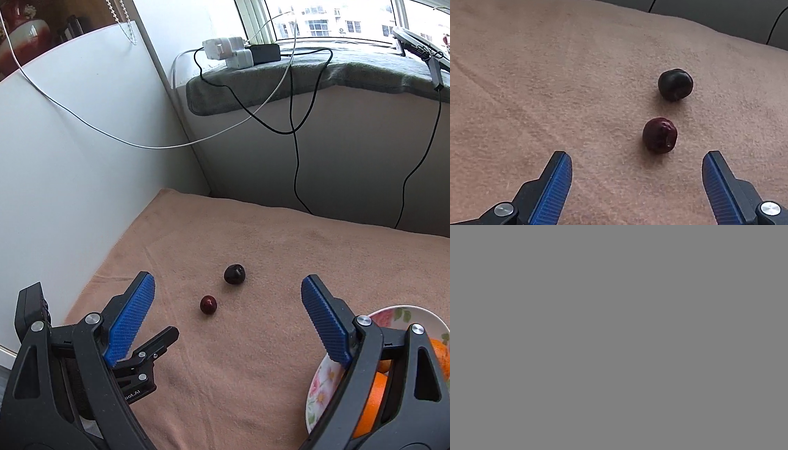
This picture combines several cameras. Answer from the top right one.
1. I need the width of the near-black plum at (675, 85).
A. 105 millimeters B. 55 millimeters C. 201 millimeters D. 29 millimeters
D. 29 millimeters
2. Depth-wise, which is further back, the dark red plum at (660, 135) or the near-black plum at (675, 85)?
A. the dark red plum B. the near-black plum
B. the near-black plum
